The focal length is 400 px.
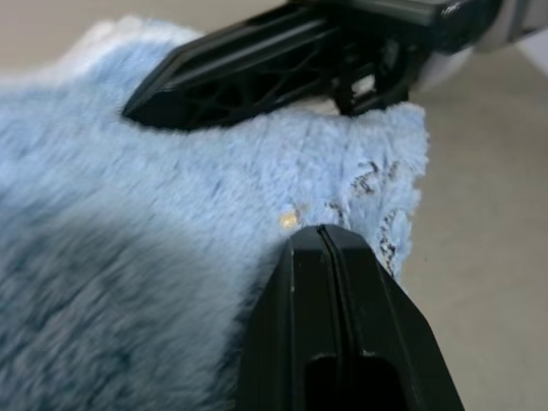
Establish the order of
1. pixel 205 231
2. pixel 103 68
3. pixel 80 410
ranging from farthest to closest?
pixel 103 68
pixel 205 231
pixel 80 410

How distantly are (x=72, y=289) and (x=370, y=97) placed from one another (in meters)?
0.10

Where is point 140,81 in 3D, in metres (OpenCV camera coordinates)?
(-0.039, -0.037, 0.118)

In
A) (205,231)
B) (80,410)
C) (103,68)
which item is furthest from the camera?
(103,68)

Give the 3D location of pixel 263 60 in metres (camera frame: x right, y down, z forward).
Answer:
(-0.003, -0.039, 0.109)

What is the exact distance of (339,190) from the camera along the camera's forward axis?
0.11 metres

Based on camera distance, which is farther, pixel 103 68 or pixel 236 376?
pixel 103 68

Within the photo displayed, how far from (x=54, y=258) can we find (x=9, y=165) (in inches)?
0.88

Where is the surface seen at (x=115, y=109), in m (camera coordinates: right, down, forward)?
(-0.043, -0.026, 0.108)

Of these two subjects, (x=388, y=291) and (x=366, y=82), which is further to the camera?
(x=366, y=82)

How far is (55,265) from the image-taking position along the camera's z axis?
70mm

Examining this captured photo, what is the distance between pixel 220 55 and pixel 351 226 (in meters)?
0.06

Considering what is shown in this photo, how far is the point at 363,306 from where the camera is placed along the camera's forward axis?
0.07m

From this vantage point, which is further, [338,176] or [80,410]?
[338,176]

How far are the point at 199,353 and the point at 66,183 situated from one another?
0.04 meters

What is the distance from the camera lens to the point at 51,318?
6.6 cm

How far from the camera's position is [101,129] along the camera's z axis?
99mm

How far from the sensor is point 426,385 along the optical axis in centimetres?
5.7

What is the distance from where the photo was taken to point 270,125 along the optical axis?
12.0cm

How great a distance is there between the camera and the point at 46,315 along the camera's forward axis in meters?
0.07

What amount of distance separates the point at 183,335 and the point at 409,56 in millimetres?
100

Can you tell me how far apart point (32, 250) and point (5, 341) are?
15 mm

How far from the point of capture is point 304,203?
4.09 inches
